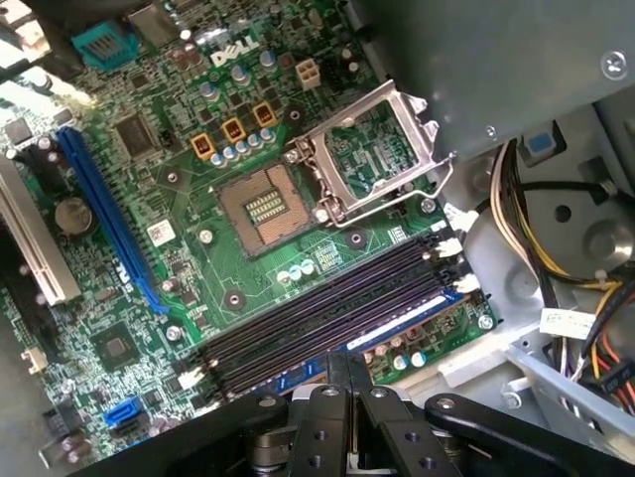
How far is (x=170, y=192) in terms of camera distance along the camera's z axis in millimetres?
216

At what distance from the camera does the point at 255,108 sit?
20.6 centimetres

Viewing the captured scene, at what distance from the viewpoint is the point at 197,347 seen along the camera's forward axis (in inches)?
8.49

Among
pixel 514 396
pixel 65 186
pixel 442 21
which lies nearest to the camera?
pixel 442 21

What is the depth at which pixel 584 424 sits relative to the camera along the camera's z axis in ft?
0.579

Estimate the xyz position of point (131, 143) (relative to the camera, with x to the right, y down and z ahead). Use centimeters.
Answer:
(-10.2, -5.4, 21.3)

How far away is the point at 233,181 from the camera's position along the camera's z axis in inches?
8.34

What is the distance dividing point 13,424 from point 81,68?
0.624 ft

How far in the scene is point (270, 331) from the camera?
212 mm

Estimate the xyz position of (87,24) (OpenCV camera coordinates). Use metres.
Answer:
(-0.095, -0.090, 0.160)

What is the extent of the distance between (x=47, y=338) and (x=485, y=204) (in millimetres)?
249

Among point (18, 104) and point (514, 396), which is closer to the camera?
point (514, 396)

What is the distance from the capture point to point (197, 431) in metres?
0.093

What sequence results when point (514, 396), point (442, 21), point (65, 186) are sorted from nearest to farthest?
1. point (442, 21)
2. point (514, 396)
3. point (65, 186)

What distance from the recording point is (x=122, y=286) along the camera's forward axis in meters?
0.218

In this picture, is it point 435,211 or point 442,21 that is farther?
point 435,211

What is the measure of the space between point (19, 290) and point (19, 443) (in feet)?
0.252

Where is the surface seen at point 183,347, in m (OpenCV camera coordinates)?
(-0.076, 0.058, 0.219)

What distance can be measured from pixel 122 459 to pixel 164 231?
0.497 feet

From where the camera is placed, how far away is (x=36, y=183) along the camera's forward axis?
215mm

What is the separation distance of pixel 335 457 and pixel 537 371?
5.89 inches
